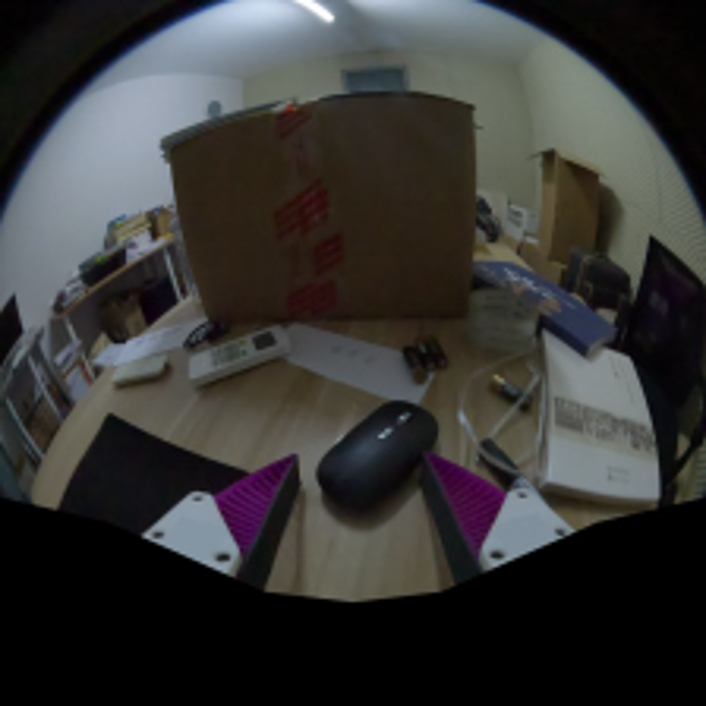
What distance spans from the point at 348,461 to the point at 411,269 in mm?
254

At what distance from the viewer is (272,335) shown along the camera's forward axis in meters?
0.333

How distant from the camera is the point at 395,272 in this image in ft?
1.107

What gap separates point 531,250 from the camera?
176.6 cm

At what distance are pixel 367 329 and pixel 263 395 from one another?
0.532ft

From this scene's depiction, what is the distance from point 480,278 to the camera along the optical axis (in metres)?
0.408

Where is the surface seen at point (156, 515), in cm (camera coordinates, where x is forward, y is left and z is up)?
(14.6, 16.0, -13.2)

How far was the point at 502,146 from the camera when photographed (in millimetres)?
2176

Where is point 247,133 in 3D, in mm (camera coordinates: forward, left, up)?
(235, 129, 266)

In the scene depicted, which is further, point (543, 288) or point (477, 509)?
point (543, 288)

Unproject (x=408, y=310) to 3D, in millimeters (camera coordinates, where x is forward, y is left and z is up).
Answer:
(370, -75, 57)

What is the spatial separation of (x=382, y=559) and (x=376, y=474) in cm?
6.1

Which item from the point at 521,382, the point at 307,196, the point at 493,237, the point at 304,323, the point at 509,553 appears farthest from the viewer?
the point at 493,237

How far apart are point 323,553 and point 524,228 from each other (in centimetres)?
329.6

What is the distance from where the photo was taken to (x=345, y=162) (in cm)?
25.8

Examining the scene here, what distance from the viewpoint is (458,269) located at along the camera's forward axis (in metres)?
0.328

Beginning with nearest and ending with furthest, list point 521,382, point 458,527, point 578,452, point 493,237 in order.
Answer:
1. point 458,527
2. point 578,452
3. point 521,382
4. point 493,237

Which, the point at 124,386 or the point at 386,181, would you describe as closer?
the point at 386,181

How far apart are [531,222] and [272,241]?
10.563 ft

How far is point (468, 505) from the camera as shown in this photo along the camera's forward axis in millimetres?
99

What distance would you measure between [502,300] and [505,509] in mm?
300

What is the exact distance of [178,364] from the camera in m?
0.334
